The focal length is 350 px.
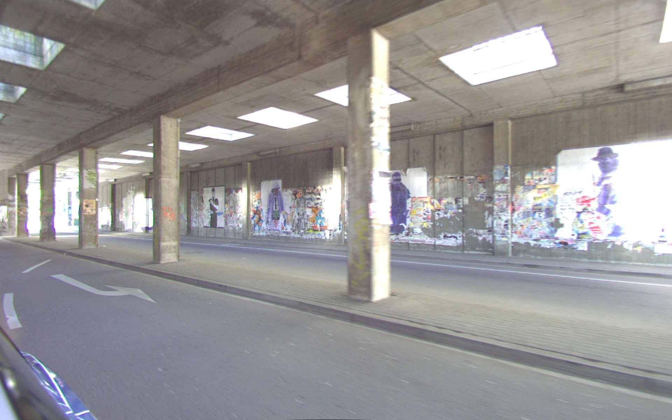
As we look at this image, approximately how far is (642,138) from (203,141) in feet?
52.5

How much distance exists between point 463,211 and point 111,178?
31.1 meters

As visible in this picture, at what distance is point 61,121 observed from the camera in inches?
496

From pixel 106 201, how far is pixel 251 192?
24365mm

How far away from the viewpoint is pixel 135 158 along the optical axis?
2072cm

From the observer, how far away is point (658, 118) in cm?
935

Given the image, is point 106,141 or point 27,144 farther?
point 27,144

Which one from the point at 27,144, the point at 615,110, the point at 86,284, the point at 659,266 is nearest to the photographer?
the point at 86,284

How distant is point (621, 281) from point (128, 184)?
35.8 m

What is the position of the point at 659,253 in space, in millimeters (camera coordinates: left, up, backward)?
(-8756, -1147, -9304)

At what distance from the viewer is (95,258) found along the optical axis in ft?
38.0

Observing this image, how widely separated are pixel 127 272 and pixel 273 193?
10.8 metres

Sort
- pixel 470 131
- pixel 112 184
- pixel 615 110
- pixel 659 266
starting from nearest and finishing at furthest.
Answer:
1. pixel 659 266
2. pixel 615 110
3. pixel 470 131
4. pixel 112 184

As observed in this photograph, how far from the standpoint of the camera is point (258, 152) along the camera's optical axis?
19362 mm

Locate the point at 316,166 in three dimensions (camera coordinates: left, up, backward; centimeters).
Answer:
(71, 205, -1735)

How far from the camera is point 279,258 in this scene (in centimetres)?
1254

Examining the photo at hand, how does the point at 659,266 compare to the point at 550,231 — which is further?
the point at 550,231

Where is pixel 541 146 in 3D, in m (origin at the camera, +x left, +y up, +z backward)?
(-6.71, 1.94, -11.14)

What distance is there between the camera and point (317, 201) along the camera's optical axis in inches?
679

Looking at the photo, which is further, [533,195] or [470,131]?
[470,131]

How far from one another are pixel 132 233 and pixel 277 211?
777 inches

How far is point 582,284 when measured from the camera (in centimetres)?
753

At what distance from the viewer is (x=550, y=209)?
35.9 ft
